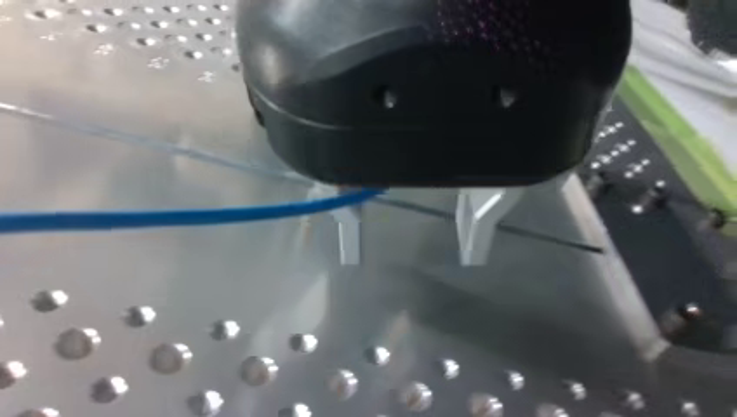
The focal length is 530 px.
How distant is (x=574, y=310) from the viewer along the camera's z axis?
0.181 metres

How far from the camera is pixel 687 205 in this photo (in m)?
0.270

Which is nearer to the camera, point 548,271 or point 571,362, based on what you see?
point 571,362

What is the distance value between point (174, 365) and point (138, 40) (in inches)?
6.36

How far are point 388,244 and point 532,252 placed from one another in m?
0.059

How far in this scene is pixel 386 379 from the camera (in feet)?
0.445

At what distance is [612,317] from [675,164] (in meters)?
0.167

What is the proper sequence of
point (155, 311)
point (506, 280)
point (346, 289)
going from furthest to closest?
point (506, 280)
point (346, 289)
point (155, 311)

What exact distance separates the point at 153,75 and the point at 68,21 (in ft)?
0.159

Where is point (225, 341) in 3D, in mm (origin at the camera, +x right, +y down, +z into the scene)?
(-36, 28, 129)

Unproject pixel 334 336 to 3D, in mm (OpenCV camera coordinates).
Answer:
(-11, 30, 141)

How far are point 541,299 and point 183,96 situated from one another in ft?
0.498

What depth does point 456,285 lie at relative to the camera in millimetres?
171

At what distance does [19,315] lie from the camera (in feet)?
0.387

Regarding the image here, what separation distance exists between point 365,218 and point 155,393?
90 mm

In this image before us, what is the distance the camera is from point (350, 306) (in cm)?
15.0

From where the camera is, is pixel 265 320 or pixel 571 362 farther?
pixel 571 362

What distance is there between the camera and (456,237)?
0.624ft

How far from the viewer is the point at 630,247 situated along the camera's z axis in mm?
214

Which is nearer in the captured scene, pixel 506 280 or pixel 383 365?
pixel 383 365

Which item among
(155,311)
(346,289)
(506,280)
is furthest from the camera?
(506,280)

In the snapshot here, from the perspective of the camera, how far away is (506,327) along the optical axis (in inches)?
6.47

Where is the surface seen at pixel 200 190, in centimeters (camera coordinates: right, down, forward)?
(-5.5, -1.1, 16.6)
